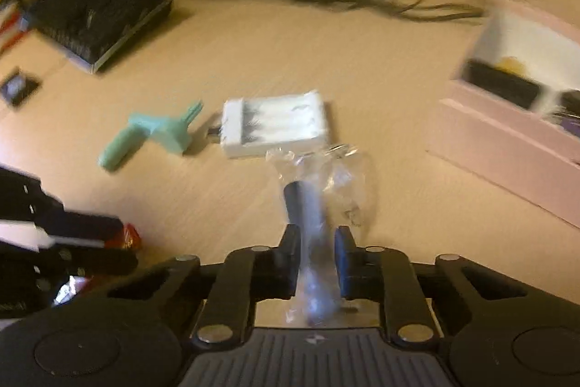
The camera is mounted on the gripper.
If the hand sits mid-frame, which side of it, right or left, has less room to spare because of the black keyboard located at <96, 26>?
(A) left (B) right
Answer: A
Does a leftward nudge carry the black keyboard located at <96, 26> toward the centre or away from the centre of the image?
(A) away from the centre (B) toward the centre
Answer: A
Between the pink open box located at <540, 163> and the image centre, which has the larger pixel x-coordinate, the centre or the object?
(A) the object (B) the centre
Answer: A
